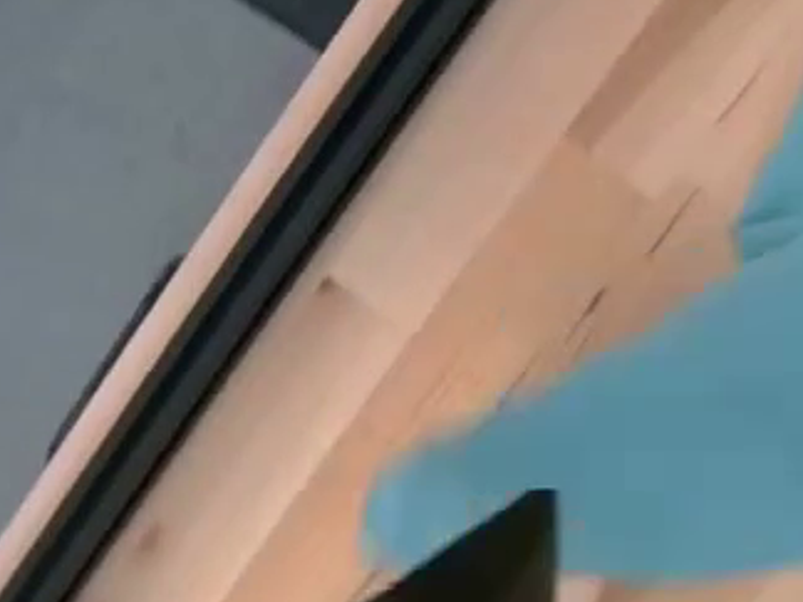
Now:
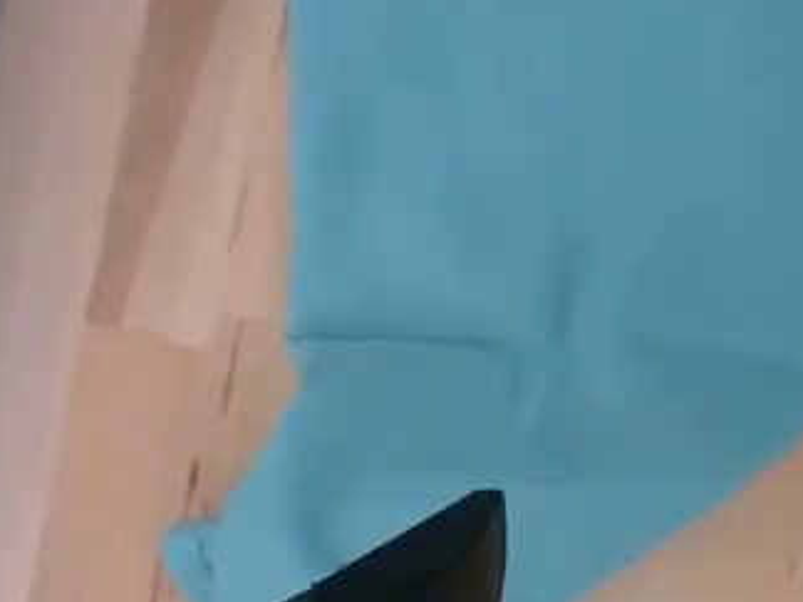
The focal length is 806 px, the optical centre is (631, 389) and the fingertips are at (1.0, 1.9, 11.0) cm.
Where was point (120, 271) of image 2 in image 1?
[611, 105]
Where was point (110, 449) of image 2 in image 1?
[534, 250]
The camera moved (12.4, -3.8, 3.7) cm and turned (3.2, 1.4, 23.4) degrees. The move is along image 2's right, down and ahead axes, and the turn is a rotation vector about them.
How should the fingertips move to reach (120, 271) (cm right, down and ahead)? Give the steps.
Same point in image 1: (611, 105)
Lens distortion: small
With the camera's turn undone = (611, 105) rotated by (-3.2, -1.4, -23.4) degrees = (492, 187)
Shift in x = 492 - 120 = 372 px
Pixels from centre = 492 - 631 = -139 px
Depth = (focal length × move right - pixels from centre × move ahead) / shift = (806 × 12.4 - (-139) × 3.7) / 372 = (9994.4 - (-514.3)) / 372 = 10508.7 / 372 = 28.2 cm
Right of the camera ≈ -18.1 cm
Down from the camera ≈ -4.2 cm
From the fingertips = (right, down, depth) - fingertips = (-18.1, -4.2, 28.2) - (1.0, 1.9, 11.0) = (-19.1, -6.1, 17.2) cm
Between the fingers? no
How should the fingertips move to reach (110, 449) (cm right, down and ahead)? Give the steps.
Same point in image 1: (534, 250)
Lens distortion: small
With the camera's turn undone = (534, 250) rotated by (-3.2, -1.4, -23.4) degrees = (477, 348)
Shift in x = 477 - 110 = 367 px
Pixels from centre = 477 - 631 = -154 px
Depth = (focal length × move right - pixels from centre × move ahead) / shift = (806 × 12.4 - (-154) × 3.7) / 367 = (9994.4 - (-569.8)) / 367 = 10564.2 / 367 = 28.8 cm
Right of the camera ≈ -18.8 cm
Down from the camera ≈ 2.2 cm
From the fingertips = (right, down, depth) - fingertips = (-18.8, 2.2, 28.8) - (1.0, 1.9, 11.0) = (-19.8, 0.3, 17.8) cm
Between the fingers? no
